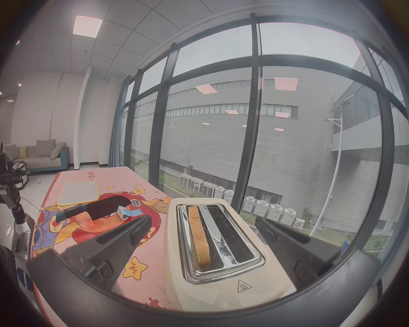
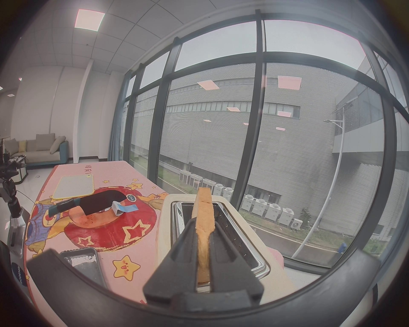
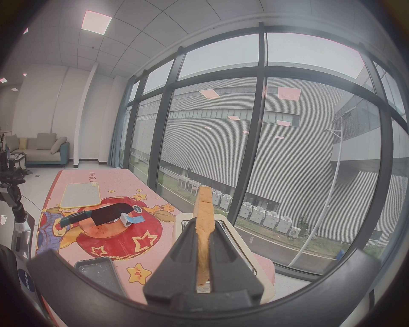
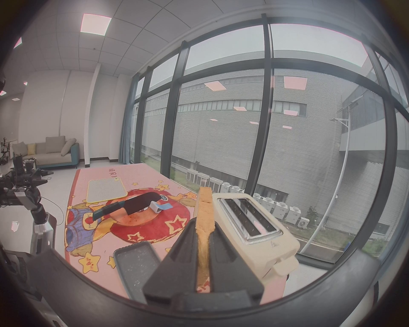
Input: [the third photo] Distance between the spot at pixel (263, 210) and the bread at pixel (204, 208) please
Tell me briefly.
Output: ~108.8 cm
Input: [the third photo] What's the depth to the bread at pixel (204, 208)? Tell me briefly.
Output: Close to 9.0 cm.
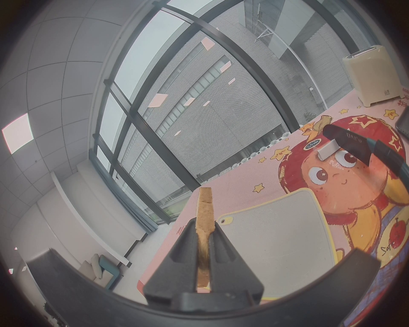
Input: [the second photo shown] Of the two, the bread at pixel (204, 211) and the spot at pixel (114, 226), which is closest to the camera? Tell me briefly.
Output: The bread at pixel (204, 211), it seems.
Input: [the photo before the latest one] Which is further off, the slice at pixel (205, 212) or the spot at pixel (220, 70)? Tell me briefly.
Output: The spot at pixel (220, 70), it's more distant.
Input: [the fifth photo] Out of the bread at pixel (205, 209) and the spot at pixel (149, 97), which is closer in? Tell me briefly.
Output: The nearer one is the bread at pixel (205, 209).
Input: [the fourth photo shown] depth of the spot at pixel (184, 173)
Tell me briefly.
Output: Its depth is about 179.1 cm.
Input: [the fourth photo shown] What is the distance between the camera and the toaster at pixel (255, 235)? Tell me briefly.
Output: Somewhere near 16.4 cm.
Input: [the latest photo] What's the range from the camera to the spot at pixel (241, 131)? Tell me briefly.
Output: I'd estimate 117.9 cm.
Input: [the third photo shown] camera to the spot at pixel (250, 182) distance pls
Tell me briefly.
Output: Roughly 99.4 cm.
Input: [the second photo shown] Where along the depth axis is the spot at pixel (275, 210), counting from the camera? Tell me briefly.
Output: 85.2 cm or so.
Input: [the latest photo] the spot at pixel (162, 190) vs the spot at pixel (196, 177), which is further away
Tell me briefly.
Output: The spot at pixel (162, 190) is more distant.
